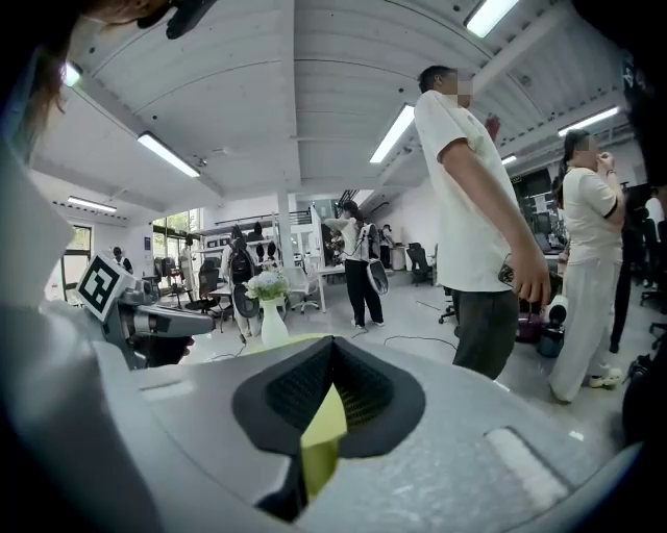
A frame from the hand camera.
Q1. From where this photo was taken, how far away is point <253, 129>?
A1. About 5.4ft.

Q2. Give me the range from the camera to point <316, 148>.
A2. 7.7ft, roughly.

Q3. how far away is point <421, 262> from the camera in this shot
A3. Approximately 11.0ft.

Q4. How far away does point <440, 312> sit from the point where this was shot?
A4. Around 6.4ft.

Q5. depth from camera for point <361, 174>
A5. It's 11.1ft away.

